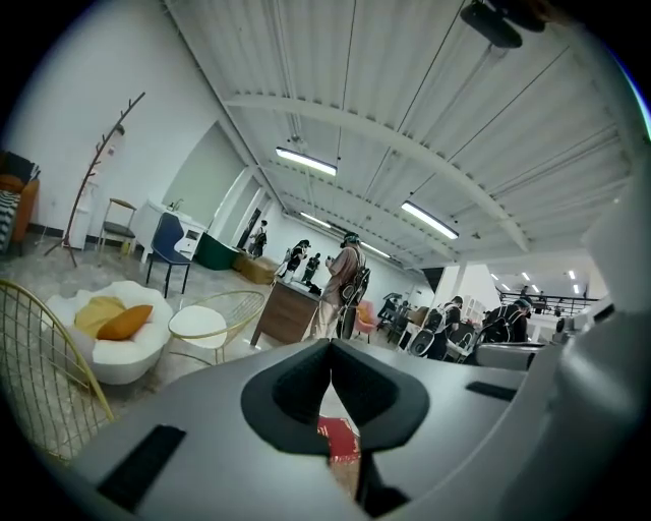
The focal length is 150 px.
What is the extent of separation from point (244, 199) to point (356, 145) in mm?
3199

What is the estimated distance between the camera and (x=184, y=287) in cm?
140.8

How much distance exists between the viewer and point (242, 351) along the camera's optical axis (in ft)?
3.840

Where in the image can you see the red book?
[339,440]

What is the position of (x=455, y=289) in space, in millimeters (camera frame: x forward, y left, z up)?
(2798, -2853, -630)

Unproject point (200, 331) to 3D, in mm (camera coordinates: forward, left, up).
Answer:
(592, 621, -346)

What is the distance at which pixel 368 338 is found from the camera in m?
3.040

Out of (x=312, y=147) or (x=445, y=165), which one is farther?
(x=312, y=147)

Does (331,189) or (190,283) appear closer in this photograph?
(190,283)

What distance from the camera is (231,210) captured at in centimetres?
319.6

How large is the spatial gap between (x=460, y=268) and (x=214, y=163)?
18.335ft

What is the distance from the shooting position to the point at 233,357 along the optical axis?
1032mm

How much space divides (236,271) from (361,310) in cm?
316.3

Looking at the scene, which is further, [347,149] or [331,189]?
[331,189]

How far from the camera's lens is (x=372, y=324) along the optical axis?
2.934 m

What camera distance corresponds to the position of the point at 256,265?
349.5cm

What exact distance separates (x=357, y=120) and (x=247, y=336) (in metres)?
2.712

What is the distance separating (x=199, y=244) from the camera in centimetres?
253.1
